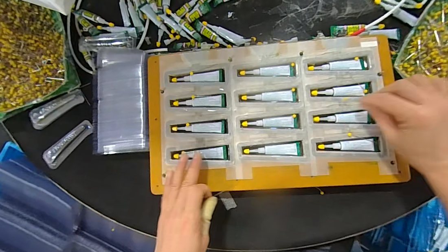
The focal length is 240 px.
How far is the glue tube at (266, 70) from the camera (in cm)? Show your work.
Endpoints: (238, 71), (294, 71)
True size: about 9.1 cm
Apparent size = 294 - 238 = 56 px
Distance = focal length * true size / apparent size = 240 * 9.1 / 56 = 39.0 cm
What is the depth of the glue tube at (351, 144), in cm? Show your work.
Endpoints: (316, 144), (379, 144)
True size: about 9.4 cm
Apparent size = 379 - 316 = 63 px
Distance = focal length * true size / apparent size = 240 * 9.4 / 63 = 35.8 cm
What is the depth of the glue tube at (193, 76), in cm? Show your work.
Endpoints: (169, 76), (224, 75)
True size: about 9.0 cm
Apparent size = sqrt((224 - 169)^2 + (76 - 75)^2) = 55 px
Distance = focal length * true size / apparent size = 240 * 9.0 / 55 = 39.3 cm
